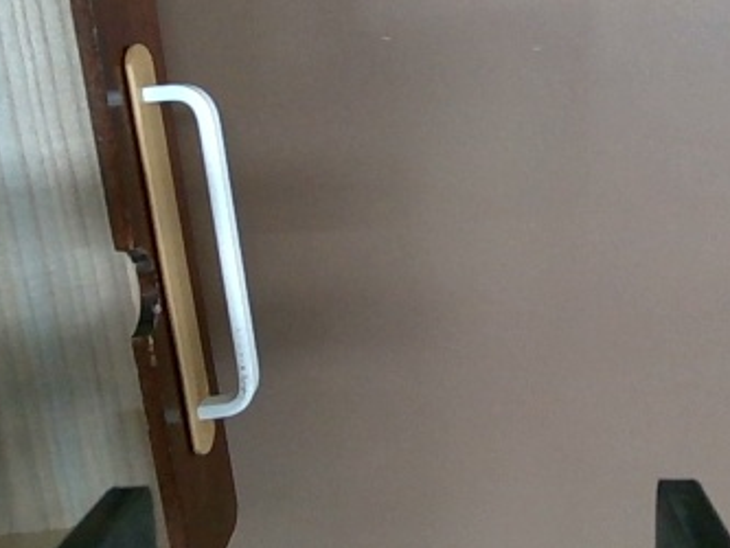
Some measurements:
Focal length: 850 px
### Side of the white handle with respect to the end effector: left or right?
left

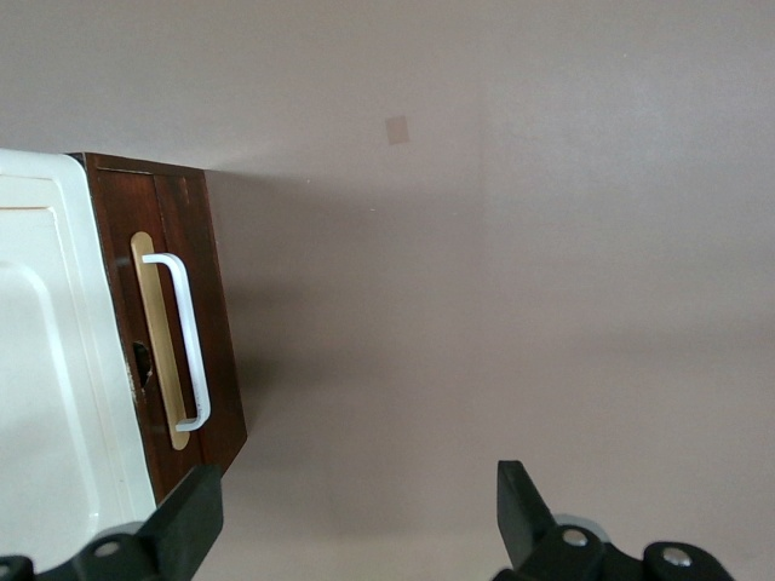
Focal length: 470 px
### Side of the white handle with respect to the end effector: left or right?
left

